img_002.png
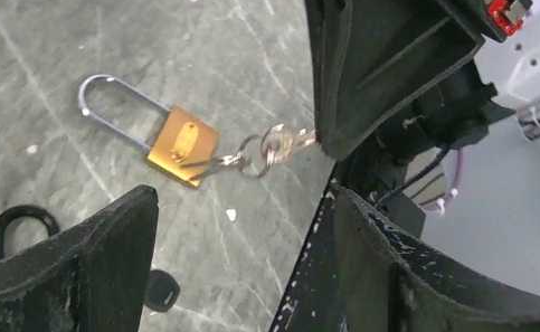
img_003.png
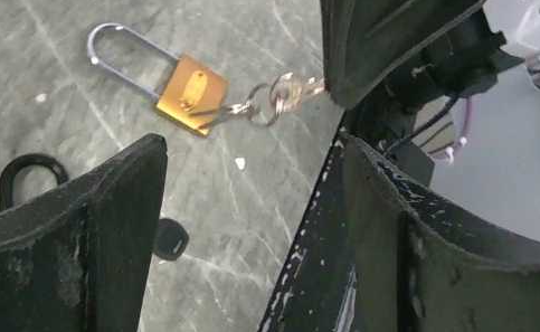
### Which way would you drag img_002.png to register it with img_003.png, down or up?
Up

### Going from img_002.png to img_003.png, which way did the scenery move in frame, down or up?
Up

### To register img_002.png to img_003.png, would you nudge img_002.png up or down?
Up

